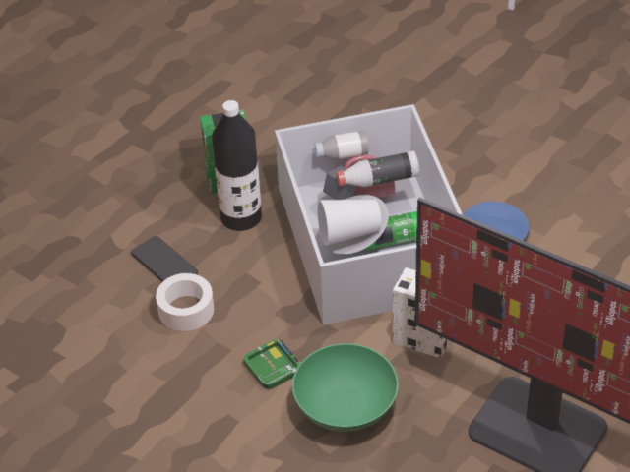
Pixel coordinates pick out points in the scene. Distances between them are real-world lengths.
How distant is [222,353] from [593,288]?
81.5 centimetres

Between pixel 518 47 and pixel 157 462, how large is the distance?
1.402 m

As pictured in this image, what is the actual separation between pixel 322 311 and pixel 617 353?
2.177 ft

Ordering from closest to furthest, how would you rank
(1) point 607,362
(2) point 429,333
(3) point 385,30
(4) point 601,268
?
(1) point 607,362 < (2) point 429,333 < (4) point 601,268 < (3) point 385,30

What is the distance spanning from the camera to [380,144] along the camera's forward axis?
3.260m

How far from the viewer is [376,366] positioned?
2.896 meters

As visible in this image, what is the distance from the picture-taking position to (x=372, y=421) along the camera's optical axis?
277.9 centimetres

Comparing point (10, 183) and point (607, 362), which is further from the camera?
point (10, 183)

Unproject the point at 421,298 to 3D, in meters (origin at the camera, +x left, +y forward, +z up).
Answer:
(-0.193, 2.761, -0.113)

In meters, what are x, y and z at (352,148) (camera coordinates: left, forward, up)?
(-0.079, 3.174, 0.181)

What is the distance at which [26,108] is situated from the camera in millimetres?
3502

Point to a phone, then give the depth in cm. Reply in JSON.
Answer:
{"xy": [161, 259], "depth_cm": 314.7}

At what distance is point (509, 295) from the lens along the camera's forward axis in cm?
261.4

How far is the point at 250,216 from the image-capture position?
3.186m

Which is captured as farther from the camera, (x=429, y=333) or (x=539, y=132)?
(x=539, y=132)

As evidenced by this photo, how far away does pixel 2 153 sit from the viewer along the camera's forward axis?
339.8 cm

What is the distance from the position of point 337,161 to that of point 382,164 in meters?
0.191

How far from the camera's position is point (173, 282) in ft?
9.994
